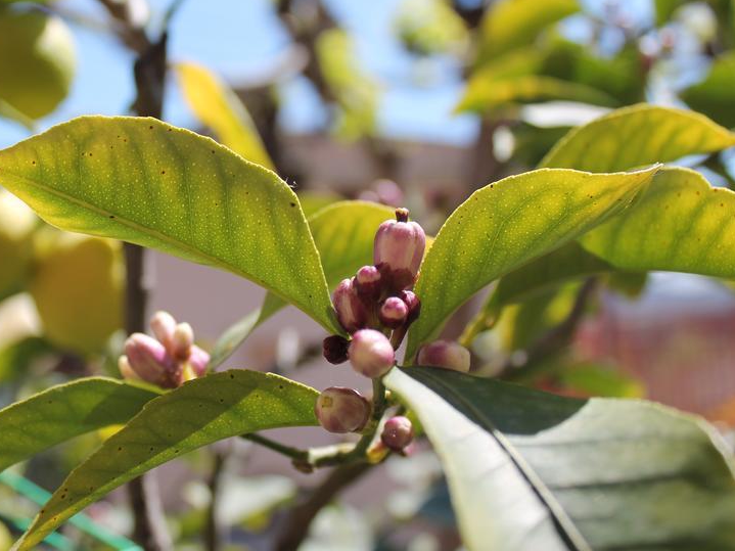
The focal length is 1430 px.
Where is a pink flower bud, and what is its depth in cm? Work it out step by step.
Pixel: (399, 249)
Edges: (398, 289), (401, 209)
Span in the image = sqrt((401 - 398)**2 + (289 - 209)**2) = 80 px
Actual span ~ 2.0 cm
Depth = focal length * actual span / span in the image = 1430 * 2.0 / 80 = 35.8 cm
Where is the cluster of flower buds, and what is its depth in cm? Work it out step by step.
Pixel: (164, 354)
Edges: (118, 359), (207, 352)
Span in the image = sqrt((207 - 118)**2 + (359 - 352)**2) = 89 px
Actual span ~ 2.4 cm
Depth = focal length * actual span / span in the image = 1430 * 2.4 / 89 = 38.6 cm
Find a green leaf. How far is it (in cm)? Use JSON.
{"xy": [168, 200], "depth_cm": 34.1}
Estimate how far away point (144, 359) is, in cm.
37.5
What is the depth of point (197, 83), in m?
0.548
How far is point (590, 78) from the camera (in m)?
0.566
